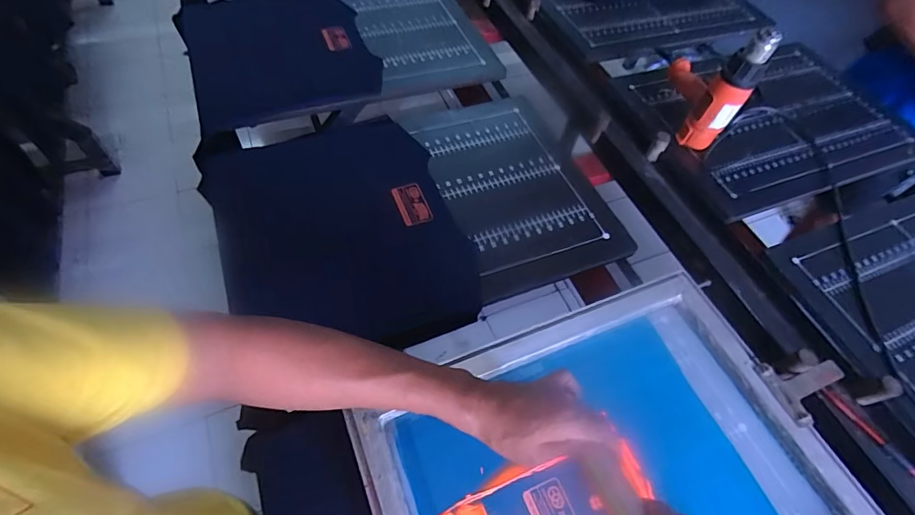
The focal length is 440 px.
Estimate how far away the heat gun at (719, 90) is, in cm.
79.5
